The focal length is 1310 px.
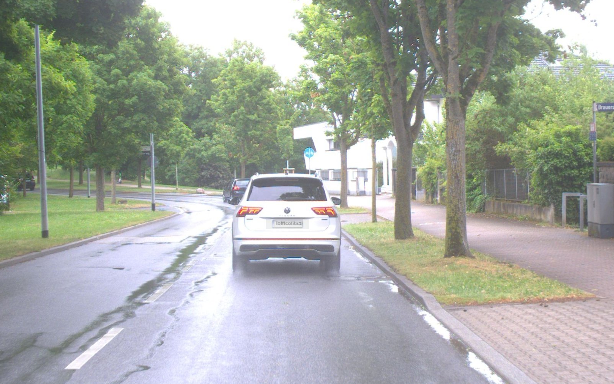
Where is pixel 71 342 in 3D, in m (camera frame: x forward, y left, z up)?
(12.30, 2.22, -1.40)

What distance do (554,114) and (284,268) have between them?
21549mm

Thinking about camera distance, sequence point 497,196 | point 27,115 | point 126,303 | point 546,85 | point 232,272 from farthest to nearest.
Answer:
point 497,196, point 546,85, point 27,115, point 232,272, point 126,303

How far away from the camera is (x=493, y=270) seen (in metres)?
19.1

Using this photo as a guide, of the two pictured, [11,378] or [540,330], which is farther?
[540,330]

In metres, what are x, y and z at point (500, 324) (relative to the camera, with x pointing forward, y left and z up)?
(13.25, -1.95, -1.33)

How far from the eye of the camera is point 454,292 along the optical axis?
1627cm

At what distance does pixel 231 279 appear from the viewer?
19.4 metres

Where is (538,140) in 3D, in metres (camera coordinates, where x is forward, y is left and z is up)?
(37.81, -6.67, 1.49)

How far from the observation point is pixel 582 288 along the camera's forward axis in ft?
52.5

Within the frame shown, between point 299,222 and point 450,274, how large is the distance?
3.08 m

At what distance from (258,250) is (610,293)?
6.75 meters

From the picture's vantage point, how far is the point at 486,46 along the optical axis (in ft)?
67.5

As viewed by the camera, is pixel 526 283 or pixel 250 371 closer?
pixel 250 371

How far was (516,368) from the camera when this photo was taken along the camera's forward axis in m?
10.4

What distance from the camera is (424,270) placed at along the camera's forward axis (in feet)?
63.8

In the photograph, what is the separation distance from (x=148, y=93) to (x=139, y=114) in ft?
3.89

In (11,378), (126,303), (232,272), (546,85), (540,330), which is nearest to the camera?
(11,378)

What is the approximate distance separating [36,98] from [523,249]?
17.3 meters

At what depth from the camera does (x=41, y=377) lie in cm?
992

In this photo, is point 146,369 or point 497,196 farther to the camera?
point 497,196

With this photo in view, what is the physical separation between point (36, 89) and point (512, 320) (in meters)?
25.6

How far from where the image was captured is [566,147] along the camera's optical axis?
34.3 m
